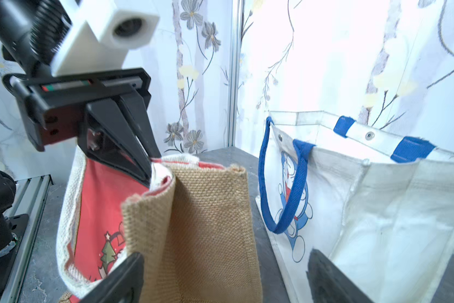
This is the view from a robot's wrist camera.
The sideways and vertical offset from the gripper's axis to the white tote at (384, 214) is 17 centimetres right and 5 centimetres down.
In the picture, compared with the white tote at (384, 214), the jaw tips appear lower.
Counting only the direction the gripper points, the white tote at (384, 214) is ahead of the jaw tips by 9 centimetres.
